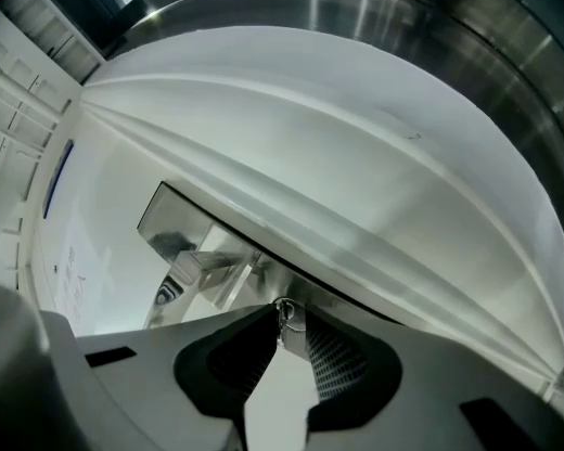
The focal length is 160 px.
What's the depth to the point at (420, 218)? I need it in inches. Round it. Digits only.
4
For this image, determine the depth of the point at (419, 222). I need it in inches. Round it. Digits only.
4
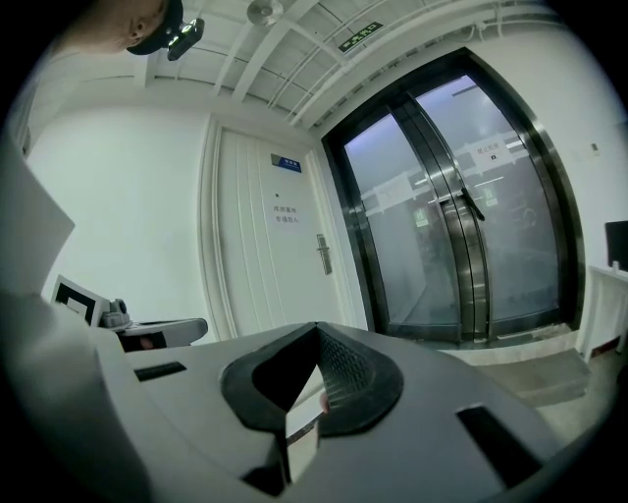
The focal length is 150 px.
What's the depth to the point at (380, 254)? I need it in inches. Round it. Digits only.
52
For this image, determine the depth of the point at (394, 270). I need it in inches. Round it. Digits only.
48
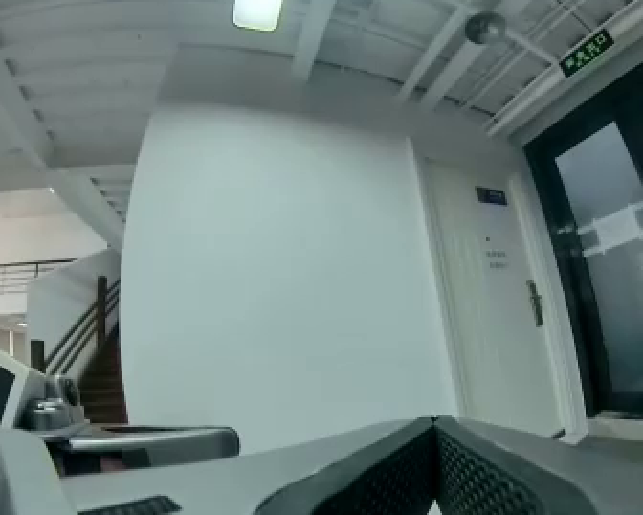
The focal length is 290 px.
What's the depth to the point at (270, 75)? I need it in inches. Round it. Digits only.
61
For this image, determine the depth of the point at (601, 247). I need it in inches. Round it. Digits only.
54
